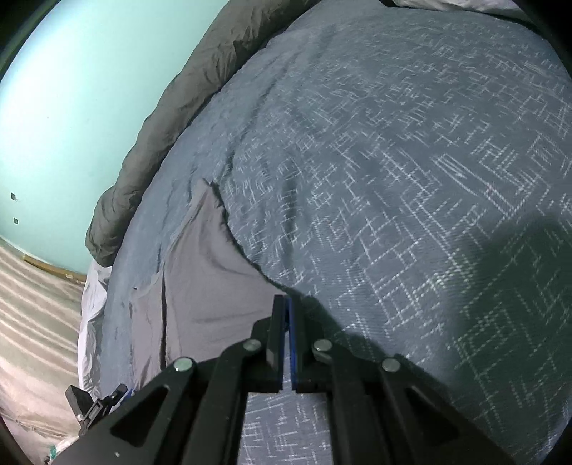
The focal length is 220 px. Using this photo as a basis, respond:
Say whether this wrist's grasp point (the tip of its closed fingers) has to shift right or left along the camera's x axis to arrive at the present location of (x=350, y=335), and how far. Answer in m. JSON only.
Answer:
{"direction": "right", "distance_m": 0.031}

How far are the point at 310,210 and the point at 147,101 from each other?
121.6 cm

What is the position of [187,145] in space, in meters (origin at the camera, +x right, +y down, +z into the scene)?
(-0.292, -0.293, 0.564)

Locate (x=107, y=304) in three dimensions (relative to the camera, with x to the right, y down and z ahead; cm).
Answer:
(-95.7, 33.5, 85.5)

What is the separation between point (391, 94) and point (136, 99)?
1.240 m

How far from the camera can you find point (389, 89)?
0.132 metres

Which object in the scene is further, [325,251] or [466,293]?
[325,251]

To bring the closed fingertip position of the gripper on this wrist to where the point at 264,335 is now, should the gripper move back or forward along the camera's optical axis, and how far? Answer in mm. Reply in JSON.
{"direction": "back", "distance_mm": 41}

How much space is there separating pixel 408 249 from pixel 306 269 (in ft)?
0.199

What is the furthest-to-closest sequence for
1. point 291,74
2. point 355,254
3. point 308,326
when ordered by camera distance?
point 291,74 → point 355,254 → point 308,326

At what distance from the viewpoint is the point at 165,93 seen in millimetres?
621

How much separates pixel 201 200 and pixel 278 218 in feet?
0.534

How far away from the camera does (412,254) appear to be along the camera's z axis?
92 millimetres

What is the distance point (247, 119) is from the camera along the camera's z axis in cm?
30.0

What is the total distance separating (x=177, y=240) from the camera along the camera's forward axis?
283 mm

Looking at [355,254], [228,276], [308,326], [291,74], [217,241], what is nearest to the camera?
[308,326]

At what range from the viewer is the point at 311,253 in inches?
5.25

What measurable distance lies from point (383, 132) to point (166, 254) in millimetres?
316

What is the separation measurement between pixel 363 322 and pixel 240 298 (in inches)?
3.77

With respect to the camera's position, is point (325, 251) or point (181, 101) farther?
point (181, 101)

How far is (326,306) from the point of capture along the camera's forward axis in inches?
4.46

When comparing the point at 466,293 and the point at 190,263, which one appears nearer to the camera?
the point at 466,293

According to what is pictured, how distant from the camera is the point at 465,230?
0.075 m

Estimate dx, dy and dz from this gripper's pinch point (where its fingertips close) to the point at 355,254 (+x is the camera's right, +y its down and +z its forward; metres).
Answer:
(0.037, -0.030, -0.015)

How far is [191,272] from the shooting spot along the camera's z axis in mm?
223

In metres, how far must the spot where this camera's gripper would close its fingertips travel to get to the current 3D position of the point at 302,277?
0.019

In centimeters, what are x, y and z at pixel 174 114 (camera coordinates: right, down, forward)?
(-43.1, -50.3, 67.3)
